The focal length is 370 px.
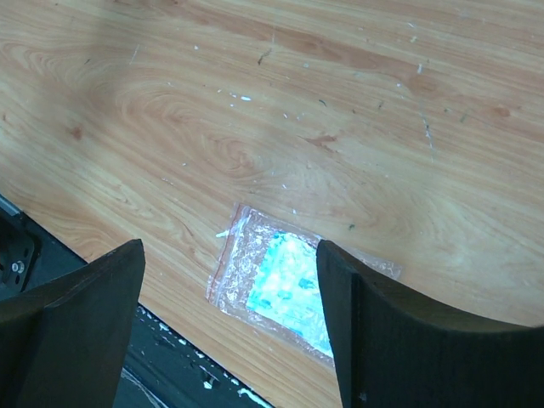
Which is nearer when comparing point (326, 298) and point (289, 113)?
point (326, 298)

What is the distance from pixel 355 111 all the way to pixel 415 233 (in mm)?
94

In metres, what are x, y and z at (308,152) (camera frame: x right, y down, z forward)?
(0.027, -0.039, 0.278)

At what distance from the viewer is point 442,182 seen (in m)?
0.246

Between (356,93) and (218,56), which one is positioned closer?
(356,93)

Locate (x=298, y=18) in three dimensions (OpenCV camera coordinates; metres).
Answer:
(0.020, -0.143, 0.281)

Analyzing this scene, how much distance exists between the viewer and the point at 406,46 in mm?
253

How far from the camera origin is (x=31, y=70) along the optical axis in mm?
397

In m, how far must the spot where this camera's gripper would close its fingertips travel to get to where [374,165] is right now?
0.151

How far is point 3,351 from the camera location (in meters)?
0.060

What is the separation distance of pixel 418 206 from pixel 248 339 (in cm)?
16.6

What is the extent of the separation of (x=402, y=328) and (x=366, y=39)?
24.0 cm

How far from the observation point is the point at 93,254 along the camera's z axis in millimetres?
360

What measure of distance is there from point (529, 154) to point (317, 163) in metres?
0.129

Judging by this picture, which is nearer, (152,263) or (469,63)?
(469,63)

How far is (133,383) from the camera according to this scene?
0.336 m

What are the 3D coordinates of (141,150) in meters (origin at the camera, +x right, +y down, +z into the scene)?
(-0.124, -0.051, 0.337)

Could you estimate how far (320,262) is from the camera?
0.147m

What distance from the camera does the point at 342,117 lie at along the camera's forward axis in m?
0.269

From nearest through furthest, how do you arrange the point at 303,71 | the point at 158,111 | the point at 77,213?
the point at 303,71 → the point at 158,111 → the point at 77,213

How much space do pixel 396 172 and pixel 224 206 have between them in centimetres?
13.6

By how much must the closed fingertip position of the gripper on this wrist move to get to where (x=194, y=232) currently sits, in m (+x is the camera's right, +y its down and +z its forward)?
(-0.051, 0.006, 0.167)

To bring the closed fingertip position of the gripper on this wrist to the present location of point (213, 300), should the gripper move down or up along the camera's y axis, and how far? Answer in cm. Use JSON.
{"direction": "down", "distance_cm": 6.3}

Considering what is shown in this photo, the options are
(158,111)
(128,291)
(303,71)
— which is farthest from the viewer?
(158,111)

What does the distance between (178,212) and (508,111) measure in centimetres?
25.3

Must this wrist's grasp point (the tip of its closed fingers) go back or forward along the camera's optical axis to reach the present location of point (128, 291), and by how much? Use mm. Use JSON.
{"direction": "back", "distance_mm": 22}

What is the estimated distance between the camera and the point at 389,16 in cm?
25.7
